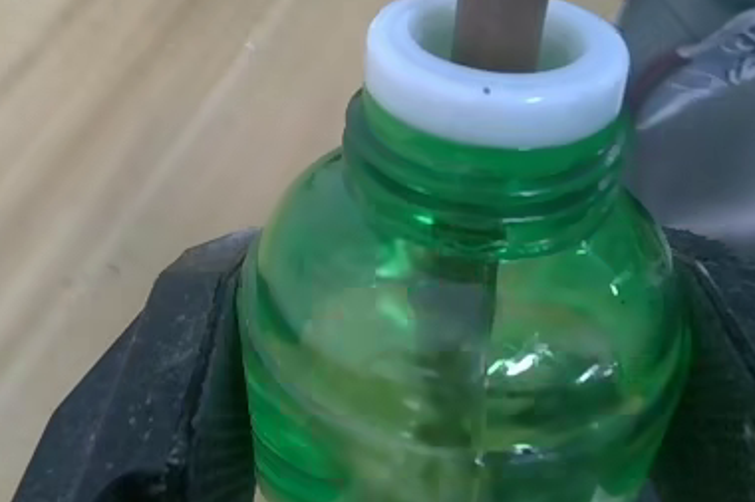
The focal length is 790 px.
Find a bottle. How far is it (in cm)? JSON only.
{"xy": [465, 330], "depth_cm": 6.4}
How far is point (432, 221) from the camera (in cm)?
6.4
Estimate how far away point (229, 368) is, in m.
0.072
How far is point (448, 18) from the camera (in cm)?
7.0
